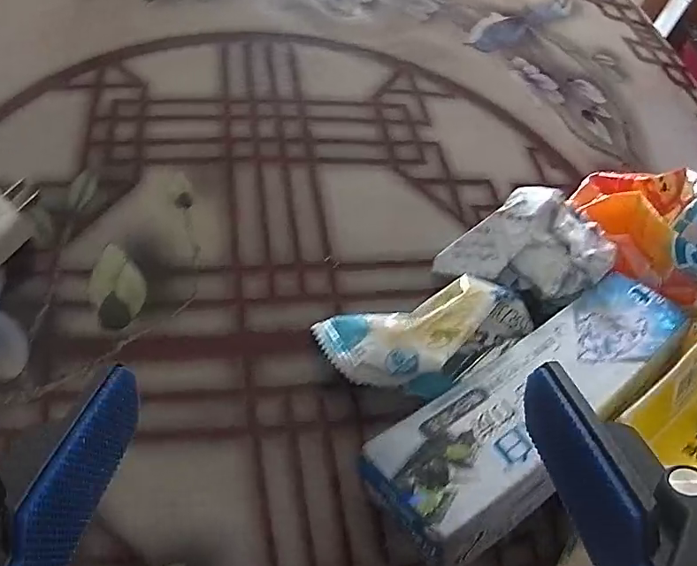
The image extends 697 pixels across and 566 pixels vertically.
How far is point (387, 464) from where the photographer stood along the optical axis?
0.174 meters

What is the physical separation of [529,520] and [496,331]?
0.284 feet

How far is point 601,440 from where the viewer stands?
3.37 inches

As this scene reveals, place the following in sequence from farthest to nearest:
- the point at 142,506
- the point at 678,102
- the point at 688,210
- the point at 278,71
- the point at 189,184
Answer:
the point at 678,102 → the point at 278,71 → the point at 189,184 → the point at 688,210 → the point at 142,506

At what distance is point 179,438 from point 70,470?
12.1cm

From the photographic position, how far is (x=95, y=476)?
9.1 centimetres

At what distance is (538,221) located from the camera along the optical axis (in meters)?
0.220

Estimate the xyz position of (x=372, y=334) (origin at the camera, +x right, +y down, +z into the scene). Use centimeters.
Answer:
(0.9, 1.9, 20.0)

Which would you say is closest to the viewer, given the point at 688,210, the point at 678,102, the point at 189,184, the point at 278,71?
the point at 688,210

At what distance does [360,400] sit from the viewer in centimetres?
22.2

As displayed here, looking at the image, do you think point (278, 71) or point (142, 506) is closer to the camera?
point (142, 506)

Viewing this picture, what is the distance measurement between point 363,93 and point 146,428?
0.226 m

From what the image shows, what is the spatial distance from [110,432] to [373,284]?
0.165 metres

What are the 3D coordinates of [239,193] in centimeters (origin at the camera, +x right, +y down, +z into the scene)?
(-5.3, -4.3, 25.8)

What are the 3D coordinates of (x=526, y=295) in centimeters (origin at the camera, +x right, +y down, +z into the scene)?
(7.6, 0.6, 22.3)

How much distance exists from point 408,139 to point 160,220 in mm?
147

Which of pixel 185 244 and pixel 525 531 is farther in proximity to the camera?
pixel 185 244

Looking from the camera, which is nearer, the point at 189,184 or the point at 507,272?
the point at 507,272

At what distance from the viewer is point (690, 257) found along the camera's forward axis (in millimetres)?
204

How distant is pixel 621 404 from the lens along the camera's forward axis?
18.7 centimetres

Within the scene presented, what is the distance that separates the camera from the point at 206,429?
0.661 feet

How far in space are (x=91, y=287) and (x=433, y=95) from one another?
23.5 cm

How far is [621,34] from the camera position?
456 mm
